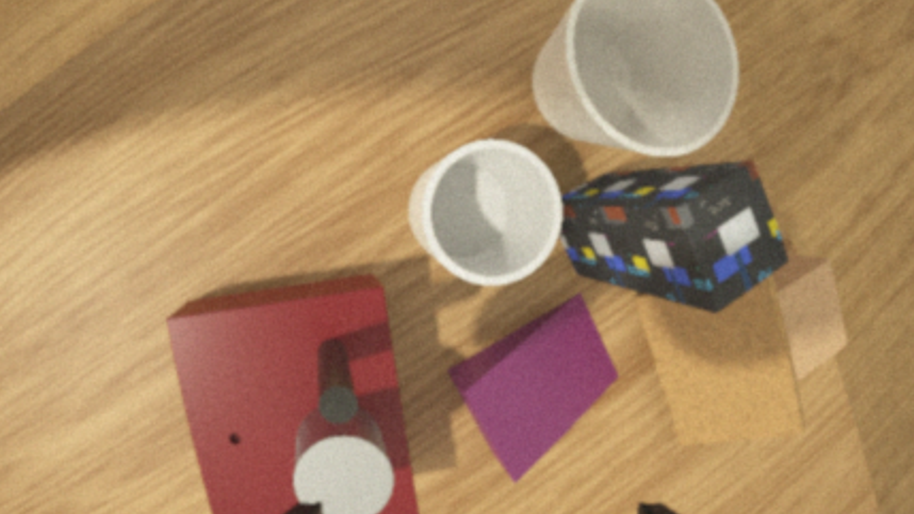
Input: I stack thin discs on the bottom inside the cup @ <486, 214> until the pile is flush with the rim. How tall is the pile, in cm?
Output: 5.7 centimetres
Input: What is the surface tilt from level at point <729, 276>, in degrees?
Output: 0 degrees
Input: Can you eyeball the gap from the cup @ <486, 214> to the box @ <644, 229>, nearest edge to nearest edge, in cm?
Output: 1.4 centimetres
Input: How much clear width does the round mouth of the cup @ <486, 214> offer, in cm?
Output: 5.2 centimetres
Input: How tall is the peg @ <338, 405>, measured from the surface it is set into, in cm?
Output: 6.9 centimetres
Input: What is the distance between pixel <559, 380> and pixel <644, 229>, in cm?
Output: 11.2 centimetres
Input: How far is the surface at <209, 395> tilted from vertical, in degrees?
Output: 90 degrees
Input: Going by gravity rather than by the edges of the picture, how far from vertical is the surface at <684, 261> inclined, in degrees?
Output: 1 degree
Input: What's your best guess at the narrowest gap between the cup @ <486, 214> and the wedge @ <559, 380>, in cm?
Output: 4.0 centimetres
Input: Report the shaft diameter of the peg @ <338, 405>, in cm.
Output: 1.2 centimetres
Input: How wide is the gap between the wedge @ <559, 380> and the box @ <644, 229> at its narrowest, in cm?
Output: 0.9 centimetres
